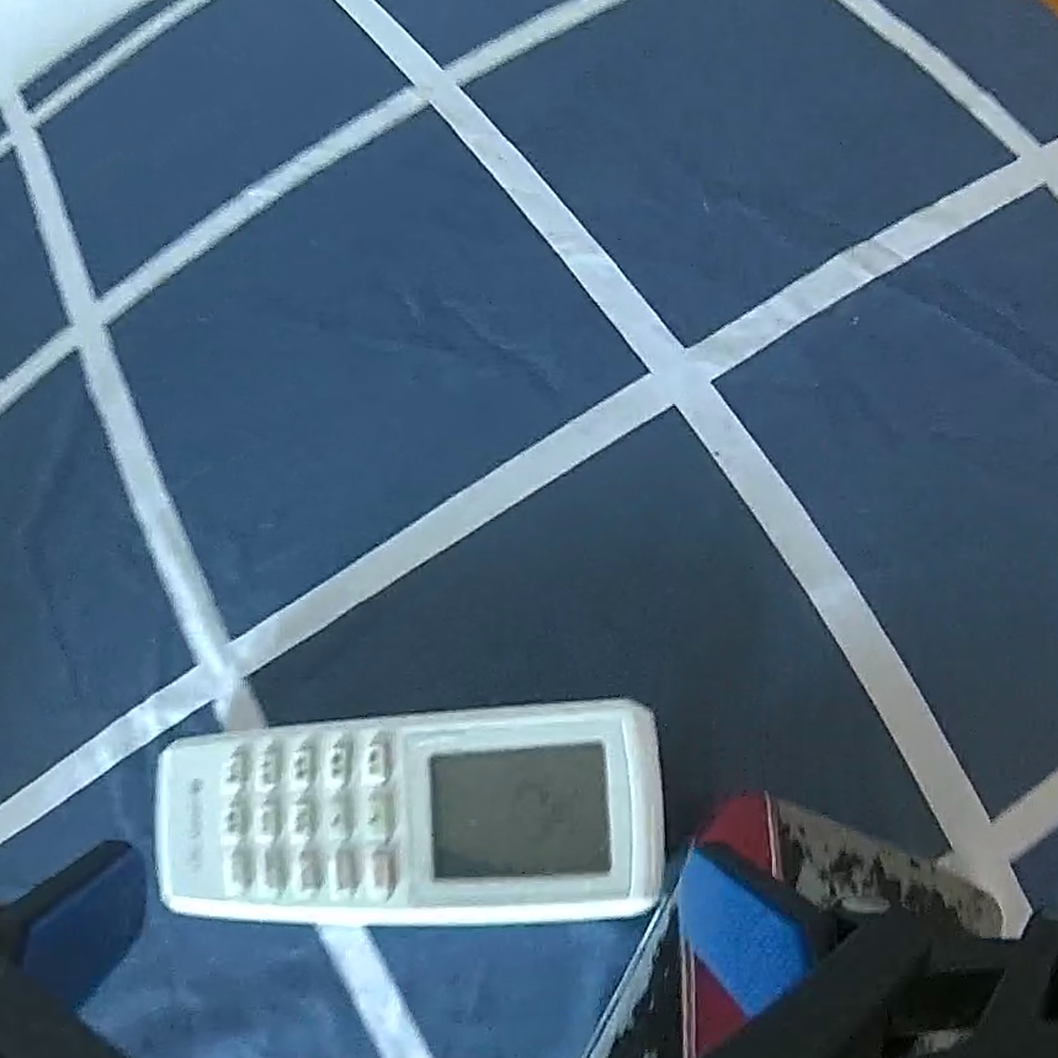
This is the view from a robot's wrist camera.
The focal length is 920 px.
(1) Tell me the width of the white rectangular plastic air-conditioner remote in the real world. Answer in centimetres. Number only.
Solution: 5.1
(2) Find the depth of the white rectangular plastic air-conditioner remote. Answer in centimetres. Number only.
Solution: 21.7
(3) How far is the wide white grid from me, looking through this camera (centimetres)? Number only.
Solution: 24.4
